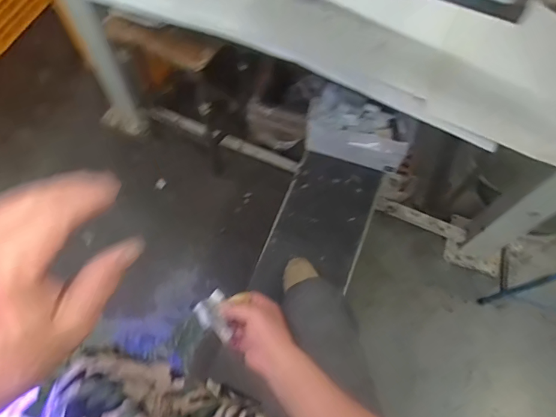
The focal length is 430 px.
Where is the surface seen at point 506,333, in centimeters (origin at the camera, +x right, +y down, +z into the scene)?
(77.4, 42.4, 144.3)

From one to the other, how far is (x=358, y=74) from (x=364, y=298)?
79.9cm

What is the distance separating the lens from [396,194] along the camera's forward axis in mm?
1533

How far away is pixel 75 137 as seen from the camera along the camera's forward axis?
1.702 m

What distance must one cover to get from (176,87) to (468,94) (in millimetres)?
1024

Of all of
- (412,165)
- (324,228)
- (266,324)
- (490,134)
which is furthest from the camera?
(412,165)

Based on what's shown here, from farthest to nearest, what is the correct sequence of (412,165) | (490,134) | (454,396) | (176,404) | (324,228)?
(412,165), (454,396), (324,228), (490,134), (176,404)

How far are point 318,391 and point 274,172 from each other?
3.664ft

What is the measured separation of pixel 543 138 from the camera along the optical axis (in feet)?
3.215

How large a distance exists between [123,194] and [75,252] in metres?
0.269

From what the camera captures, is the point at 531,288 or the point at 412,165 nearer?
the point at 531,288

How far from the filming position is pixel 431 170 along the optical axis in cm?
161.4

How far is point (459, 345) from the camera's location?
146.8 cm

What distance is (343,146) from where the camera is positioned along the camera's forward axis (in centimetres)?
126.4

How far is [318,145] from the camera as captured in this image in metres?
1.315

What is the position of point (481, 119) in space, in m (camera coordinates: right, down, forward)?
(0.507, -0.223, 1.068)

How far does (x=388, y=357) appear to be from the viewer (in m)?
1.482

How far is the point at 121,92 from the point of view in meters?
1.523

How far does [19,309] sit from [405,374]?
4.810 feet

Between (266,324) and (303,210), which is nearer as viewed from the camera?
(266,324)

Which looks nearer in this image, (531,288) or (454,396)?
(531,288)

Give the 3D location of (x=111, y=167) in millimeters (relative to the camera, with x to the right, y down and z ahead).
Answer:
(-651, -160, 1674)

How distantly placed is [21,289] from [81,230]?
4.636 feet
